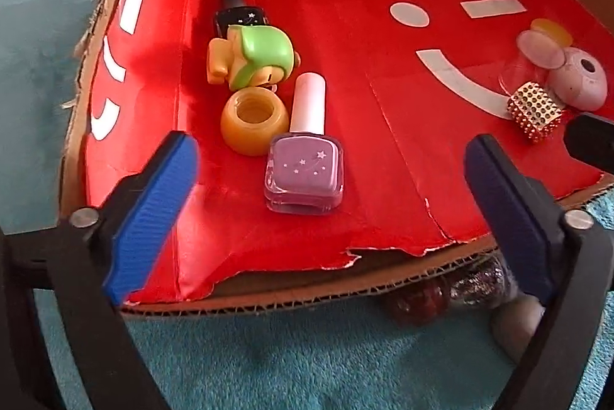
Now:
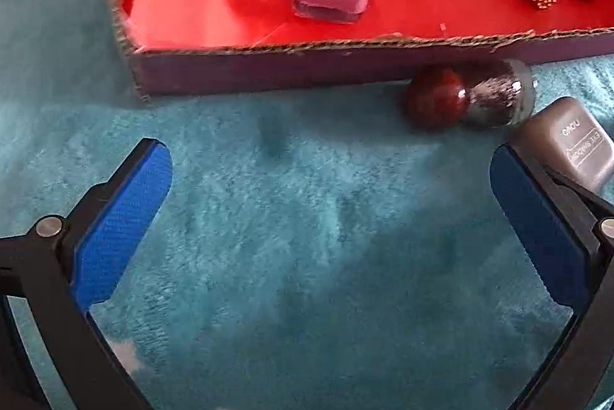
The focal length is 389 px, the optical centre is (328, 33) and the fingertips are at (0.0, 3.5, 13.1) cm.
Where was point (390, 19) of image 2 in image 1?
[370, 202]
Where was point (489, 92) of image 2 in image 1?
[469, 289]
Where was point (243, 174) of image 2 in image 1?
[231, 381]
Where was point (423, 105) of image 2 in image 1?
[401, 311]
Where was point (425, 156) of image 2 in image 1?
[404, 350]
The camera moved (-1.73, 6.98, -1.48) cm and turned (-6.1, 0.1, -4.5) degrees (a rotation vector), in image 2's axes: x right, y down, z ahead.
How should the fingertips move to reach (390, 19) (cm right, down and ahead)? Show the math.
Same point in image 1: (370, 202)
Lens distortion: too large to triangulate
Depth by eye ≈ 19.4 cm
Right of the camera = (x - centre x) * depth / focal length = (390 - 328) * 19.4 / 389 = 3.1 cm
Down from the camera = (y - centre y) * depth / focal length = (19 - 33) * 19.4 / 389 = -0.7 cm
From the fingertips = (right, down, depth) - fingertips = (3.1, -0.7, 19.4) - (0.0, 3.5, 13.1) = (3.1, -4.2, 6.3) cm
Between the fingers? no
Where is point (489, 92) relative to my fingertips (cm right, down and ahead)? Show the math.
Same point in image 1: (469, 289)
Lens distortion: too large to triangulate
Depth by eye ≈ 15.1 cm
Right of the camera ≈ 6.7 cm
Down from the camera ≈ 2.5 cm
From the fingertips = (right, down, depth) - fingertips = (6.7, 2.5, 15.1) - (0.0, 3.5, 13.1) = (6.7, -1.0, 2.0) cm
Between the fingers? no
